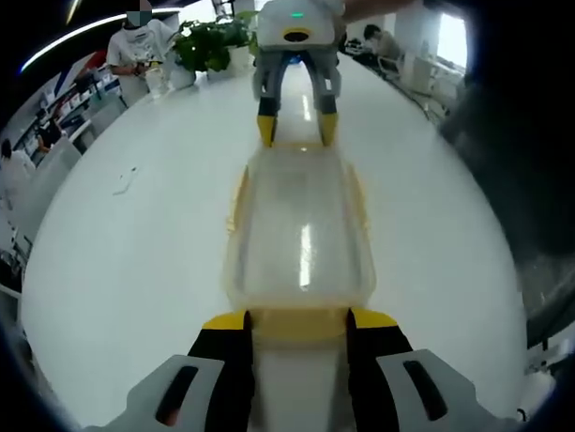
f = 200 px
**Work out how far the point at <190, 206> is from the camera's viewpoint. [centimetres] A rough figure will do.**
21 cm

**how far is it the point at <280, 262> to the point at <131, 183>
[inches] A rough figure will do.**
12 in

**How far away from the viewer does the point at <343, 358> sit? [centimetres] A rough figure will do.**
12 cm

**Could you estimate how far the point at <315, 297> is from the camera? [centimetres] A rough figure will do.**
13 cm

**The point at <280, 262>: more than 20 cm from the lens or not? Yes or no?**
No

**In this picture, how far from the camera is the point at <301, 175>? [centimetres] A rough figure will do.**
21 cm

